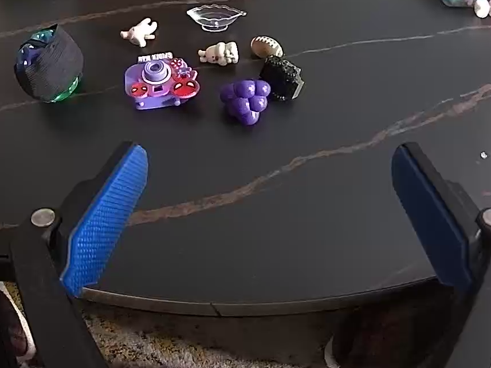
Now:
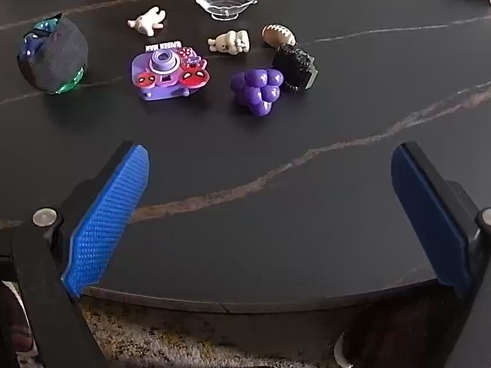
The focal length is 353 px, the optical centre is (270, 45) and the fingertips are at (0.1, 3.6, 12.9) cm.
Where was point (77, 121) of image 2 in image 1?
[72, 129]
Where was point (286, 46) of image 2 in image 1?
[274, 58]
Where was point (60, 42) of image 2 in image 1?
[56, 53]
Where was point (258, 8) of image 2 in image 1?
[247, 20]
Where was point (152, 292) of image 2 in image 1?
[145, 294]
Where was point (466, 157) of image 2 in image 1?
[451, 163]
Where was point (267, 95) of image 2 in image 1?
[255, 105]
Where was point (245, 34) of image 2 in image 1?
[234, 46]
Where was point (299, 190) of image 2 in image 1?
[287, 195]
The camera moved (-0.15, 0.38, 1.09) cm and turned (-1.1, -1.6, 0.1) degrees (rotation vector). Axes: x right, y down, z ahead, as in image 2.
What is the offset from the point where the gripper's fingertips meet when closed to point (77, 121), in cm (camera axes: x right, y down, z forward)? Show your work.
In image 1: (72, 129)
Lens distortion: too large to triangulate
Depth: about 24.8 cm
Right of the camera: about -15.5 cm
Down from the camera: about 6.1 cm
From the fingertips = (right, down, depth) - fingertips = (-15.5, 6.1, 24.8) - (0.1, 3.6, 12.9) = (-15.6, 2.5, 11.9) cm
Is that point where the fingertips would close? no
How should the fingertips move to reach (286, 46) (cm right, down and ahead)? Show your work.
In image 1: (274, 58)
Lens distortion: small
Without the rotation = (274, 58) rotated by (1.1, 1.6, -0.1) degrees = (284, 51)
Shift in y = 51 - 46 = 5 px, too small to triangulate
Depth: about 28.6 cm
Right of the camera = (x - centre x) * depth / focal length = (286 - 270) * 28.6 / 353 = 1.3 cm
Down from the camera = (y - centre y) * depth / focal length = (46 - 45) * 28.6 / 353 = 0.1 cm
From the fingertips = (right, down, depth) - fingertips = (1.3, 0.1, 28.6) - (0.1, 3.6, 12.9) = (1.2, -3.5, 15.7) cm
Is that point where the fingertips would close? no
